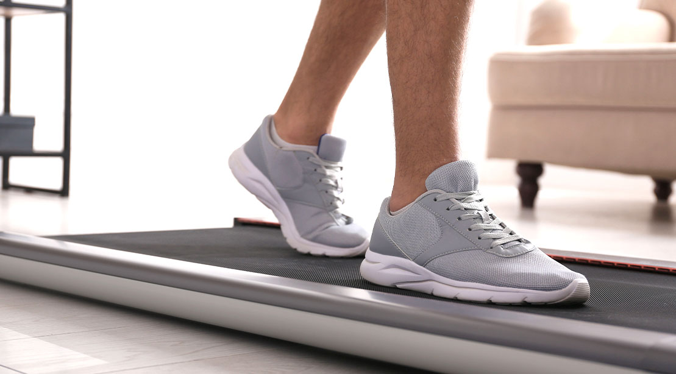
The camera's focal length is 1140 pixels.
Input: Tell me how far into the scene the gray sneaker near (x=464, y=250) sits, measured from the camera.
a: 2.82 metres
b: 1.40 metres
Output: b: 1.40 metres
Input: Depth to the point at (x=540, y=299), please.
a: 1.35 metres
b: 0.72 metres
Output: a: 1.35 metres
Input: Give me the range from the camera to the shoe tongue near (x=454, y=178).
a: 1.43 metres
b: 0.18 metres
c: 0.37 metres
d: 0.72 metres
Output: a: 1.43 metres
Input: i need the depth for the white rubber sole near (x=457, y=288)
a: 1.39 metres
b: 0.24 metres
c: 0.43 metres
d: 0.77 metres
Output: a: 1.39 metres
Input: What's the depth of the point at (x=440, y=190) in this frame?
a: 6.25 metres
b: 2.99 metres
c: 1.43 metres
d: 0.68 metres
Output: c: 1.43 metres
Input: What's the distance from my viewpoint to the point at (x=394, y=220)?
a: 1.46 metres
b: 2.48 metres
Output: a: 1.46 metres
